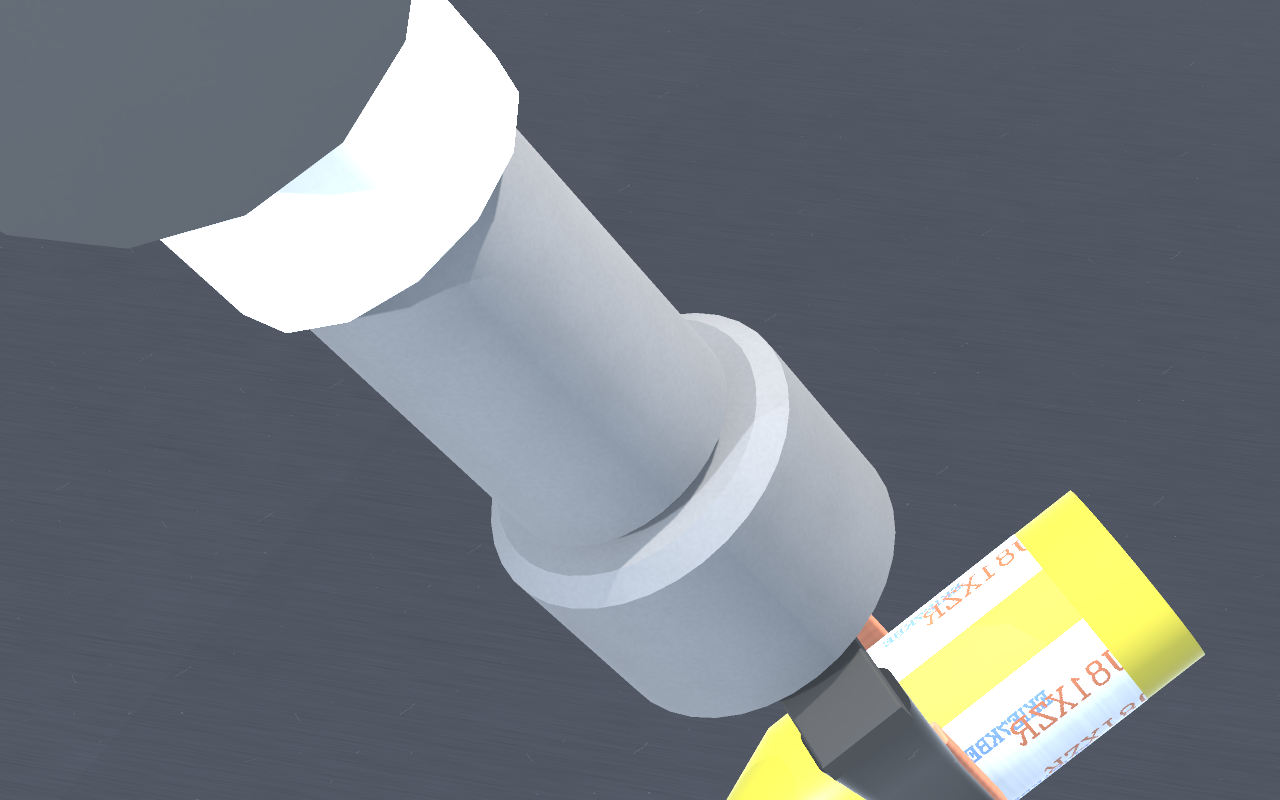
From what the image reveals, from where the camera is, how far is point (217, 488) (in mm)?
1744

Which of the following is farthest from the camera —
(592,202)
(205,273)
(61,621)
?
(592,202)

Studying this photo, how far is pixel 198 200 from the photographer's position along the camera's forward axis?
0.957 feet

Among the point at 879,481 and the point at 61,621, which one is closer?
the point at 879,481

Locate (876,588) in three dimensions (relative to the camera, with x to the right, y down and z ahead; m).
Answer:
(0.043, 0.034, 0.403)

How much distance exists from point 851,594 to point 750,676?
0.023m

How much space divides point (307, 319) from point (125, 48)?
0.065 m

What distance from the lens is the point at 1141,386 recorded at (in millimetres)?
1837

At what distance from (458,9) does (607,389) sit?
2.020m

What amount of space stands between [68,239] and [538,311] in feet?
0.269

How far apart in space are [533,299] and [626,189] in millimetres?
1732

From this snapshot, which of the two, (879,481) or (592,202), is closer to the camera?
(879,481)

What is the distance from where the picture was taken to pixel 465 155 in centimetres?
32.2

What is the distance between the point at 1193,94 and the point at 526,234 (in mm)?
1953

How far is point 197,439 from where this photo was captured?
1.790m

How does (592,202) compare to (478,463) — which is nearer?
(478,463)

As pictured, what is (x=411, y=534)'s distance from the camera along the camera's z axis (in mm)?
1702

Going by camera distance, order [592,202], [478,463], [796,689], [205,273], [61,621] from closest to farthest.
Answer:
[205,273], [478,463], [796,689], [61,621], [592,202]

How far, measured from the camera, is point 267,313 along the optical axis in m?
0.330

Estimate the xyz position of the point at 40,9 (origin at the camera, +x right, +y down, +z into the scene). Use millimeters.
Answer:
(-71, -47, 266)

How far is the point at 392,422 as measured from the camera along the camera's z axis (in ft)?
5.924

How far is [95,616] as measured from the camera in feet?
5.364

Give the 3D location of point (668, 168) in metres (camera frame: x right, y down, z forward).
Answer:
(0.027, -0.217, 2.092)
